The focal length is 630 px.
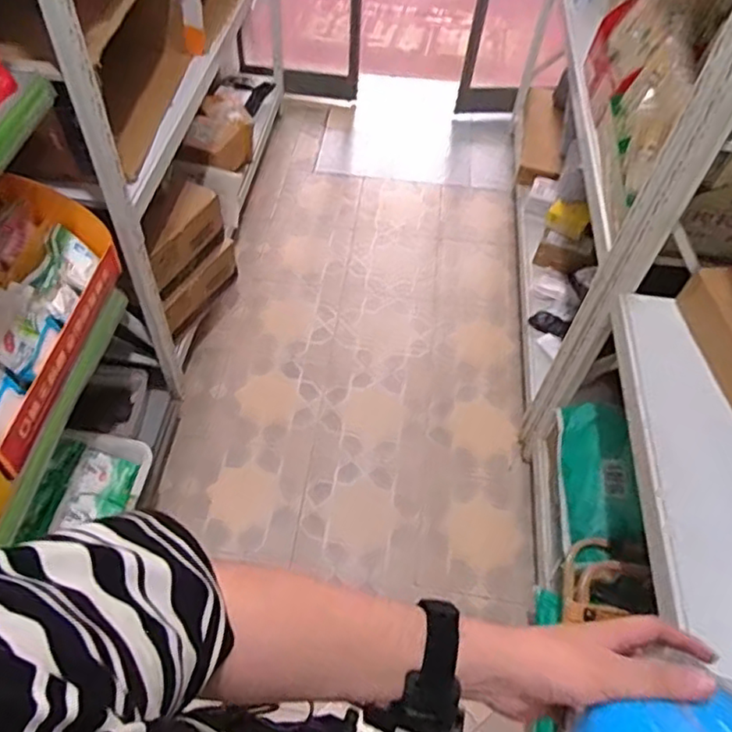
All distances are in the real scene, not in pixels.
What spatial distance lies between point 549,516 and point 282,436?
2.159 ft

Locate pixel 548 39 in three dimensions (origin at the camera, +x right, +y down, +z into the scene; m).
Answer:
(0.600, -1.085, 2.081)

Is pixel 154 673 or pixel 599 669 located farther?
pixel 599 669

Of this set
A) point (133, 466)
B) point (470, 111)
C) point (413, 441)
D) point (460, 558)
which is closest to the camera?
point (133, 466)

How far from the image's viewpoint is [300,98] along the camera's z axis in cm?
234.9

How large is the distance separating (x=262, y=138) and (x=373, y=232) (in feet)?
1.812

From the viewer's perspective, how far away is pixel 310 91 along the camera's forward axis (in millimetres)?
2343

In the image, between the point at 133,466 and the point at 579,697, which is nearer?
the point at 579,697

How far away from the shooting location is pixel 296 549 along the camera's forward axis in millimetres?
1436

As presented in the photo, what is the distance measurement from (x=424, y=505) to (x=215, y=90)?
1508 mm

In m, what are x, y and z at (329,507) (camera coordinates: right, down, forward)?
(-0.090, 0.336, 1.513)

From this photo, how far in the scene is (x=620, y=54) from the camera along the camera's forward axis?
140.0 cm

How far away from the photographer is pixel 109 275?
1.166 m

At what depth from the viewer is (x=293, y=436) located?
1.622m

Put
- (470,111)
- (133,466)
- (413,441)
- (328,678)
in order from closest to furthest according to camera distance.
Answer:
1. (328,678)
2. (133,466)
3. (413,441)
4. (470,111)

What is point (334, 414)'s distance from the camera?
65.39 inches

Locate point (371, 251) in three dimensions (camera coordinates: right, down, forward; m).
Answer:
(0.015, -0.364, 1.976)

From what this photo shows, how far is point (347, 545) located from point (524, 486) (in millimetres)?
442

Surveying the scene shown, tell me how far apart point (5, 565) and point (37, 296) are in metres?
0.908

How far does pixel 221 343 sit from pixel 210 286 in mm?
188

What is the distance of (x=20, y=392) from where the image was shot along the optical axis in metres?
0.976

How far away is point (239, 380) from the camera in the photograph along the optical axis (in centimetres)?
168.1

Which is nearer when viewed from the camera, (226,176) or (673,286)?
(673,286)
